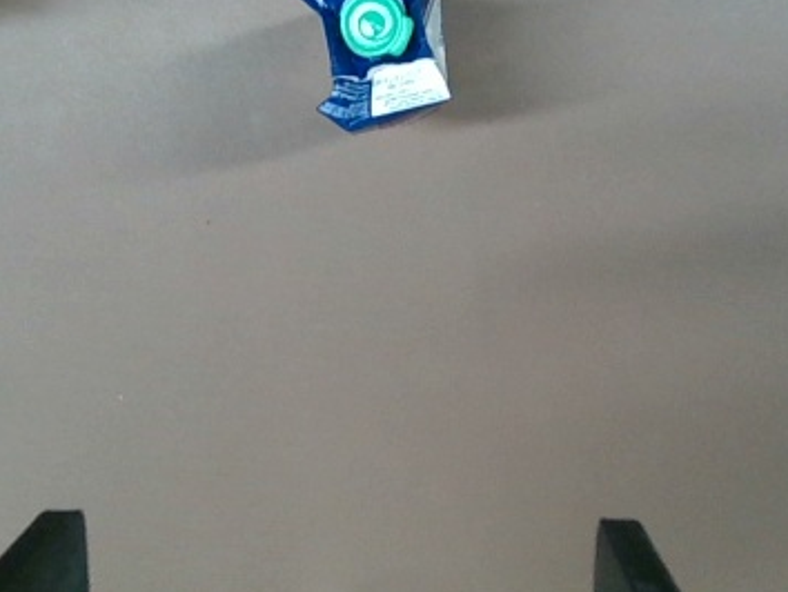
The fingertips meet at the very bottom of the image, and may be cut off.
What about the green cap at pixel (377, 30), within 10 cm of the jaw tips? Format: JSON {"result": false}
